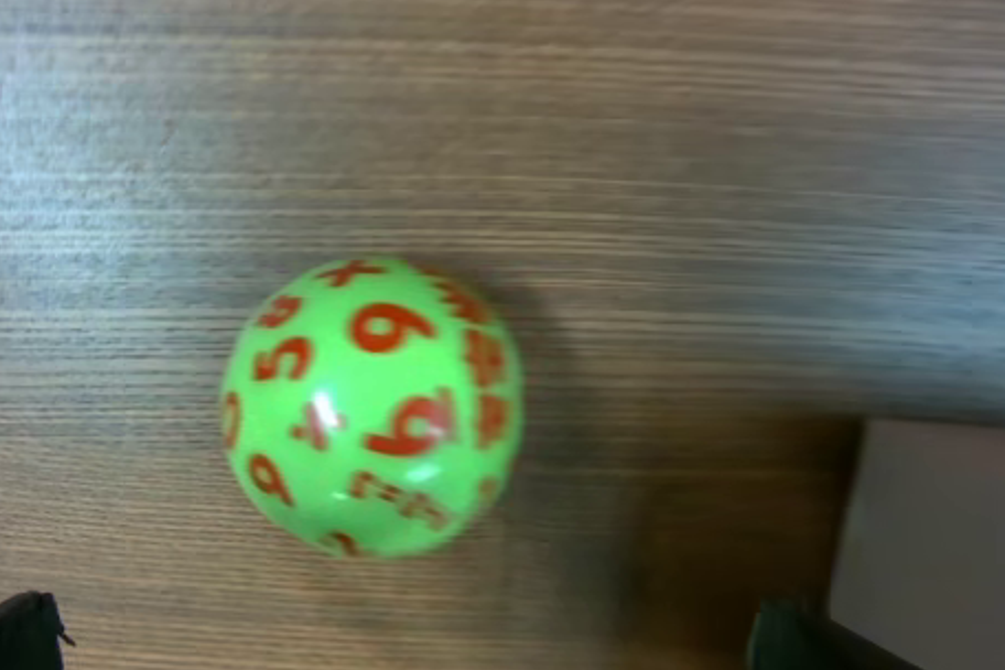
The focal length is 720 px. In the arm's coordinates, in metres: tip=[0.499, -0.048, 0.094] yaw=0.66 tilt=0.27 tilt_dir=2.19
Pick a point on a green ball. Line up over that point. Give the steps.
Green ball: at (375, 377)
Going straight down, the gripper lands at: (401, 516)
Gap right in the image: about -0.005 m
Gap up in the image: about 0.026 m
Image right, in the arm's axes = (cos(yaw), sin(yaw)) = (cos(0.66), sin(0.66)) = (0.790, 0.613)
Image up, in the arm's axes = (-sin(yaw), cos(yaw)) = (-0.613, 0.790)
Move = gap right * image right + gap up * image up = -0.005 * (0.790, 0.613) + 0.026 * (-0.613, 0.790) = (-0.020, 0.017) m
Goal = tip + move = (0.499, -0.048) + (-0.020, 0.017) = (0.479, -0.031) m
Distance to move = sqrt((-0.020)^2 + 0.017^2) = 0.026 m
Lined up to begin with (within 0.02 m)? 0.026 >= 0.02, so no
